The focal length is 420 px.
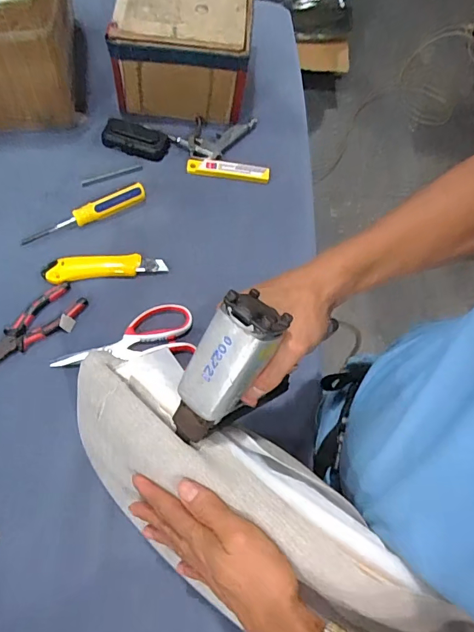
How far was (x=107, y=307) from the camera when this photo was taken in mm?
578

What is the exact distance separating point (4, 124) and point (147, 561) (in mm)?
696

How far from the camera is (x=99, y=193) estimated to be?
0.658 meters

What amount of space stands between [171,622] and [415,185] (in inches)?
72.61

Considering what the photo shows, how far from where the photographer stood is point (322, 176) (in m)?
1.756

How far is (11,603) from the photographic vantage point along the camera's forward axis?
17.01 inches

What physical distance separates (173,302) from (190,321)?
0.051m

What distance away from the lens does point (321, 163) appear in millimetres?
1785

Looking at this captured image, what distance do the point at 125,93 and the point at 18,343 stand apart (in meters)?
0.455

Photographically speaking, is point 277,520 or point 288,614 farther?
point 277,520

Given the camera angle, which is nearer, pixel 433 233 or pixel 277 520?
pixel 277 520

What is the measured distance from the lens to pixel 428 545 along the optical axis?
286 millimetres

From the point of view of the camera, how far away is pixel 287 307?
1.074 ft

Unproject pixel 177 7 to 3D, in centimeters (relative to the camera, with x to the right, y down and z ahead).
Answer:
(-9.6, -47.5, 68.0)

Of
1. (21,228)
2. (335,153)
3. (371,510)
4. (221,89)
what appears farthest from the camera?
(335,153)

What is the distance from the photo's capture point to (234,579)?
0.283 meters

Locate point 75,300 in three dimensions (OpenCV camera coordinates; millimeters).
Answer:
(-226, -20, 573)

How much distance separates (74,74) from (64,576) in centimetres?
72.8

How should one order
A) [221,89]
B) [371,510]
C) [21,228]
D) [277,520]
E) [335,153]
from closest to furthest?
1. [277,520]
2. [371,510]
3. [21,228]
4. [221,89]
5. [335,153]

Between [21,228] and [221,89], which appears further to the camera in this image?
[221,89]

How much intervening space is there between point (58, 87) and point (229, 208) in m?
0.320

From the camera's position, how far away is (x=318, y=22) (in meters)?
1.860

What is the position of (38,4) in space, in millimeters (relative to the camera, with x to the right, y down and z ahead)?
(-261, -404, 556)
